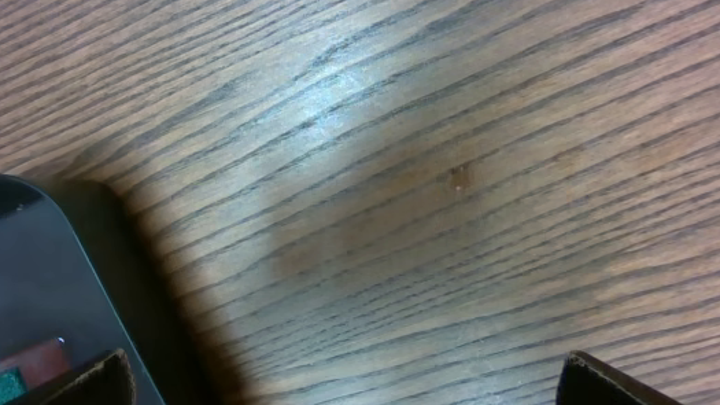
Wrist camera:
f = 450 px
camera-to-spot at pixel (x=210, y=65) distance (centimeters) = 17
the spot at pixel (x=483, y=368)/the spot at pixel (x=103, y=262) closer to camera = spot at pixel (x=103, y=262)
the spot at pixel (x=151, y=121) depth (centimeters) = 17
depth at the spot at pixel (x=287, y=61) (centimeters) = 17
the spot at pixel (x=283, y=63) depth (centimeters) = 17
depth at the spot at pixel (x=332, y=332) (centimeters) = 19
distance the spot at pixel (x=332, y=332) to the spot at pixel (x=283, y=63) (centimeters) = 11
